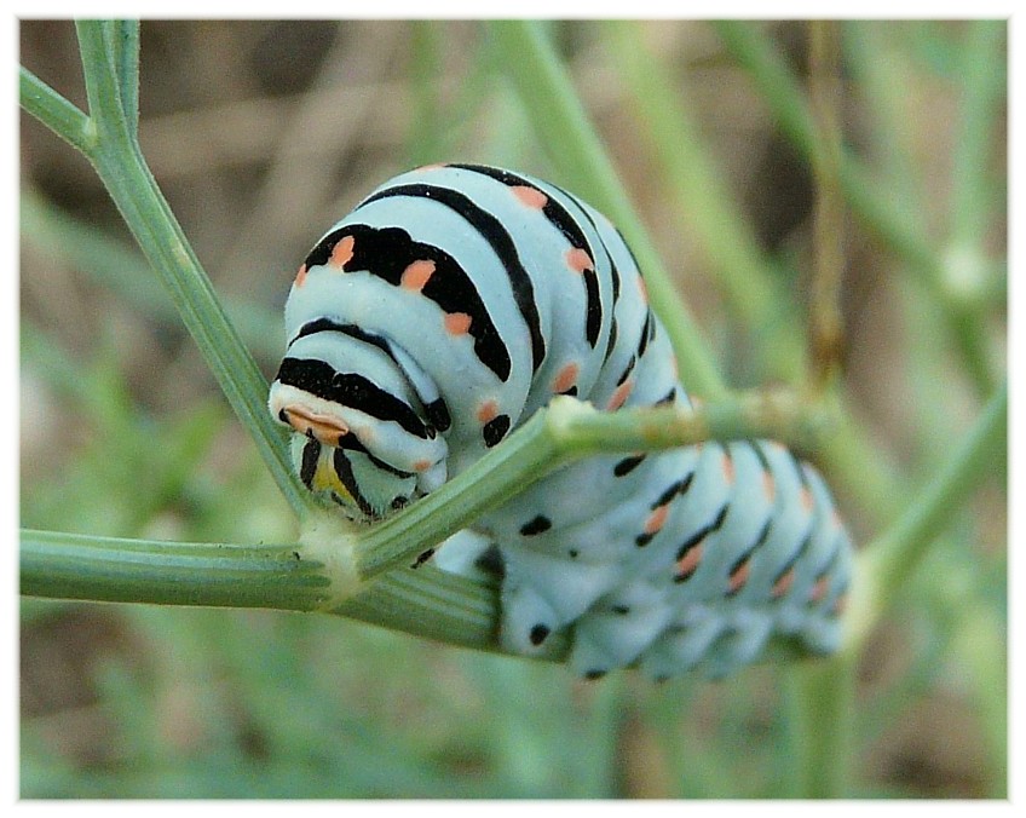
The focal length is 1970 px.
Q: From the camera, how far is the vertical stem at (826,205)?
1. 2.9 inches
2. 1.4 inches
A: 1
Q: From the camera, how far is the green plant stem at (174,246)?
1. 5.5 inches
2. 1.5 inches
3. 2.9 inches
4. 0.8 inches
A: 3
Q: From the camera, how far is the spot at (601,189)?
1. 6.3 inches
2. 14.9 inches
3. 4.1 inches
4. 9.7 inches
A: 3
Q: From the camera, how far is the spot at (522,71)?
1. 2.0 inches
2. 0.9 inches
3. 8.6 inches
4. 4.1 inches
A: 4
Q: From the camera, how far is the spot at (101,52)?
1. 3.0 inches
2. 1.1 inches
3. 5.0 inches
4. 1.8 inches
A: 1
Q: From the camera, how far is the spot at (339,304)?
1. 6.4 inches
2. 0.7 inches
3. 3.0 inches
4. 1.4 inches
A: 3
